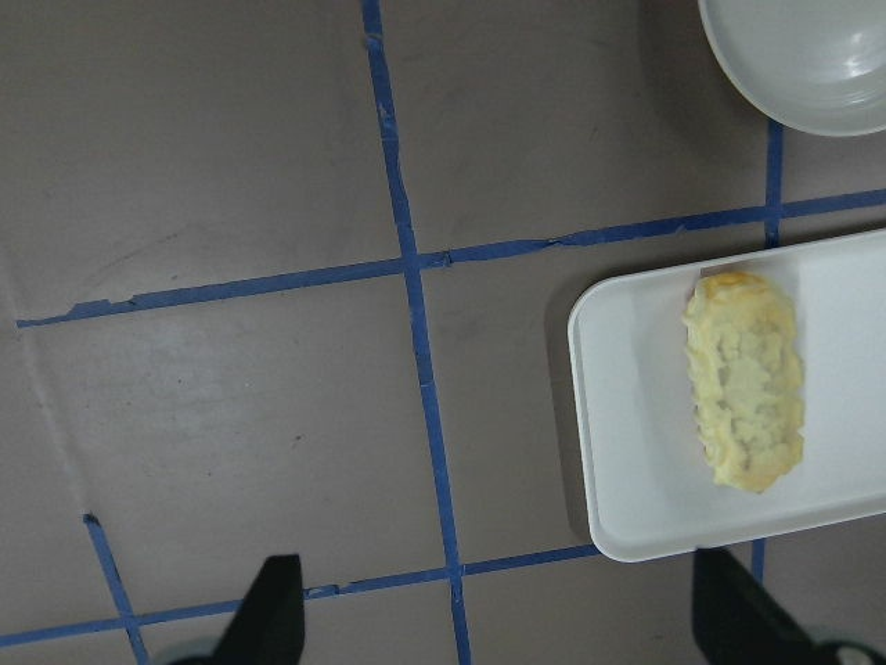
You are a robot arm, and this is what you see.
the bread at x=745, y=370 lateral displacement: right by 176 mm
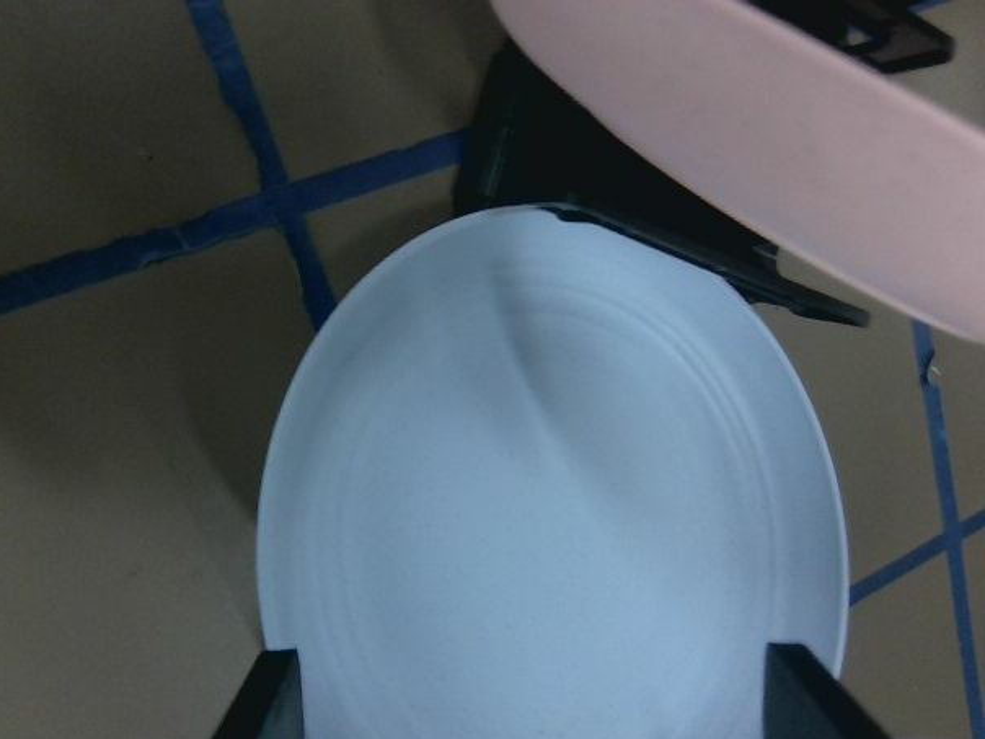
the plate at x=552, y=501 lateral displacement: right by 16 mm
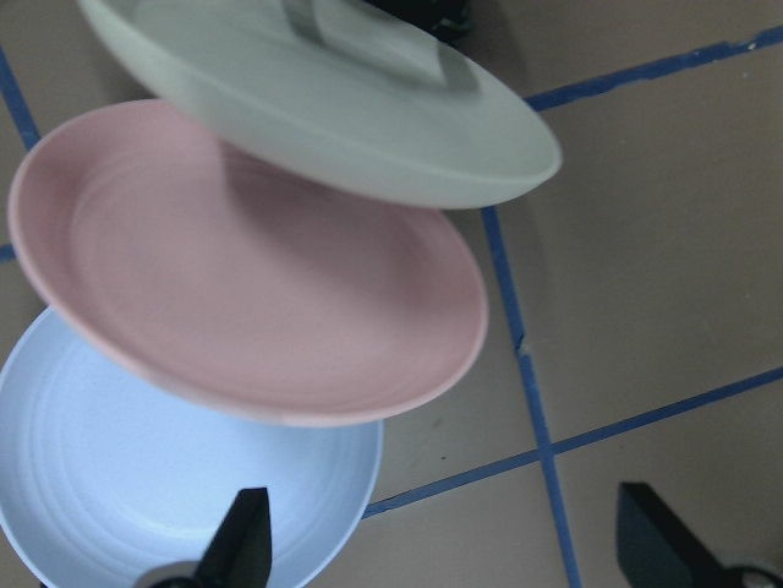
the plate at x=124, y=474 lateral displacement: left by 159 mm
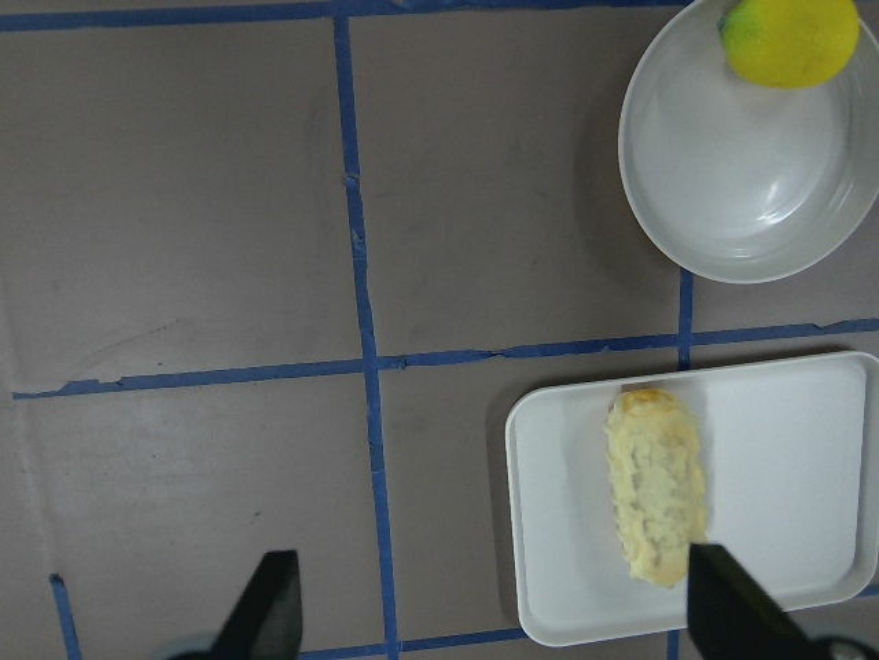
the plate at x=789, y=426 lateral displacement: right by 263 mm
